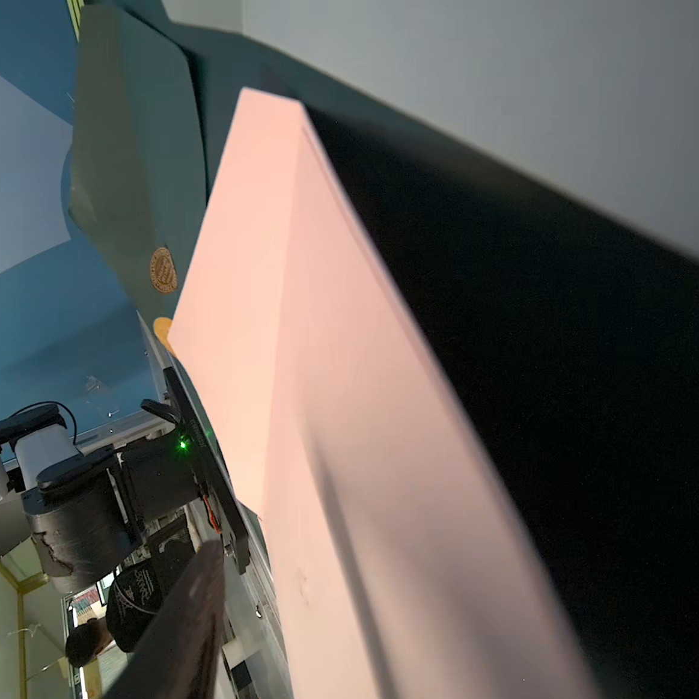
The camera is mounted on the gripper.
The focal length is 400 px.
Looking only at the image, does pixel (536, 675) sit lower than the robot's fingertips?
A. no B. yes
B
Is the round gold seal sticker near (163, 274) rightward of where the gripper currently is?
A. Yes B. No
B
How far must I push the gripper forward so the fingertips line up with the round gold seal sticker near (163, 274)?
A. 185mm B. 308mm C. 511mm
A
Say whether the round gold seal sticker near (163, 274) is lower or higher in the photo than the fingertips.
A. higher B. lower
A
